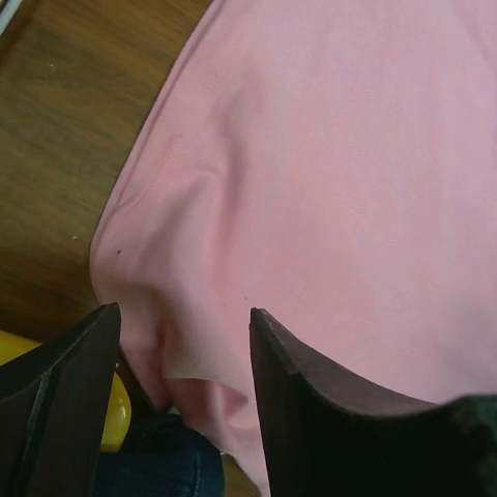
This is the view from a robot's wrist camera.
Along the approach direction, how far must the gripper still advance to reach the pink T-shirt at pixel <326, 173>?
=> about 116 millimeters
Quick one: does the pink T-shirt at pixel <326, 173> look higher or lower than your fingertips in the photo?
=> higher
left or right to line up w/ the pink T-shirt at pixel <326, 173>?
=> right
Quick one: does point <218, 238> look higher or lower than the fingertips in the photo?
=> higher
